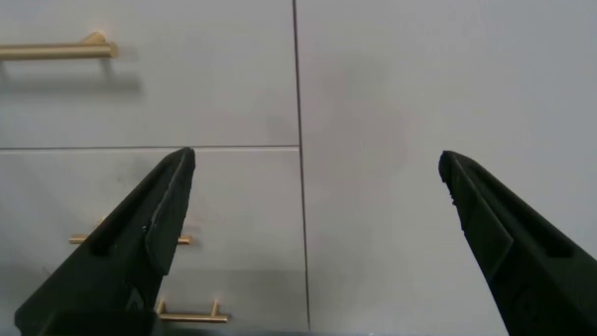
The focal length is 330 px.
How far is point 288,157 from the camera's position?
0.303m

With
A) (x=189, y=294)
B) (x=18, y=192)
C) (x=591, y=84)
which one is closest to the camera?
(x=591, y=84)

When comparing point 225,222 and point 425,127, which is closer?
point 425,127

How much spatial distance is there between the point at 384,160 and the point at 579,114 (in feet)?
0.535

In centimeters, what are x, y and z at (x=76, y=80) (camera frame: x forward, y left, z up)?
(27.7, 19.3, 7.6)

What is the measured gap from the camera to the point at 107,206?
356mm

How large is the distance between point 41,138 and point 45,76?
0.063 m

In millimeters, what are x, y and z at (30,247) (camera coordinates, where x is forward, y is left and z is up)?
(428, 361, -107)

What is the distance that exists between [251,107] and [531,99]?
9.18 inches

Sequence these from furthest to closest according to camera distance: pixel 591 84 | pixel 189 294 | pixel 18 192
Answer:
1. pixel 189 294
2. pixel 18 192
3. pixel 591 84

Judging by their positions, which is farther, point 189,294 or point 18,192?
point 189,294

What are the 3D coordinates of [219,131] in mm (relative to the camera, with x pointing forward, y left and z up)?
(292, 72, 33)

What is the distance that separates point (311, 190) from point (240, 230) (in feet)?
0.357

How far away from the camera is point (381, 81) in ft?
0.859

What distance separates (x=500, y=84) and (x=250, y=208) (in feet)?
0.847

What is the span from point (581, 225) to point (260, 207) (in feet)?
1.222

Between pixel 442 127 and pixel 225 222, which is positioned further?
pixel 225 222

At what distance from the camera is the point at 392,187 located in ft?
1.058

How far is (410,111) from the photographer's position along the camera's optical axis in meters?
0.274

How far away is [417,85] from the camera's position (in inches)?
10.39

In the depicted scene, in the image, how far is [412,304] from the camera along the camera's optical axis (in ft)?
1.734

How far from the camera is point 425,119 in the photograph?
278 mm

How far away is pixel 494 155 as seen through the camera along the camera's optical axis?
29.8 centimetres
